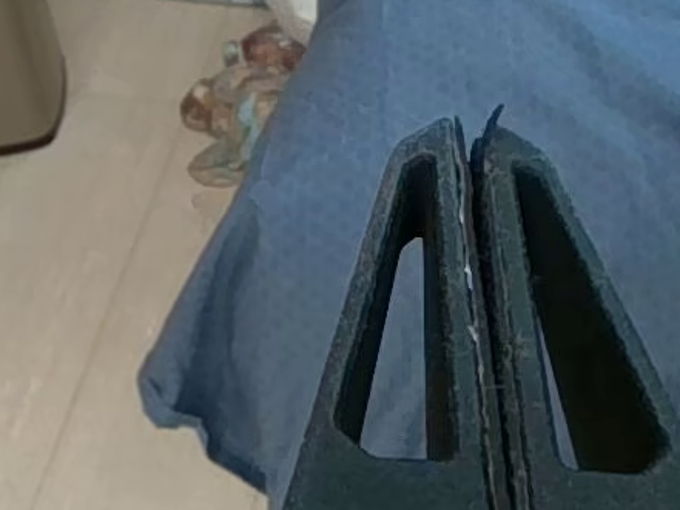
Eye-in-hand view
measured depth of the spot at pixel x=151, y=142 ... 1.36 metres.
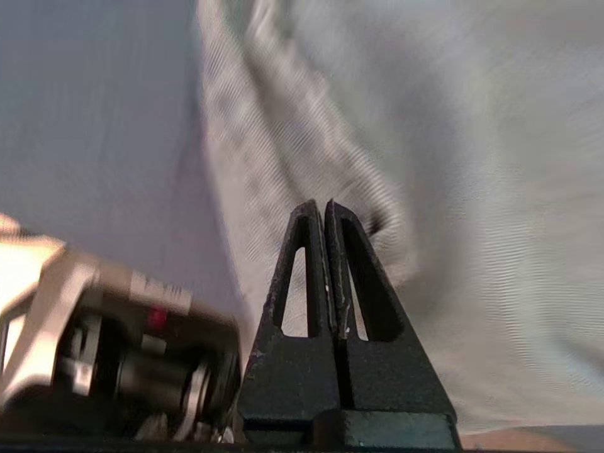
measured depth of the spot at pixel x=374, y=143 ... 0.20 metres.
